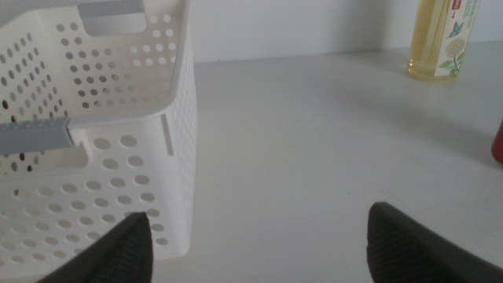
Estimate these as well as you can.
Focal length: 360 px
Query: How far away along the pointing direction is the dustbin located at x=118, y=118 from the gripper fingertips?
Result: Around 0.085 m forward.
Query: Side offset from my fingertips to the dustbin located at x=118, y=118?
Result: Maybe 0.076 m to the left.
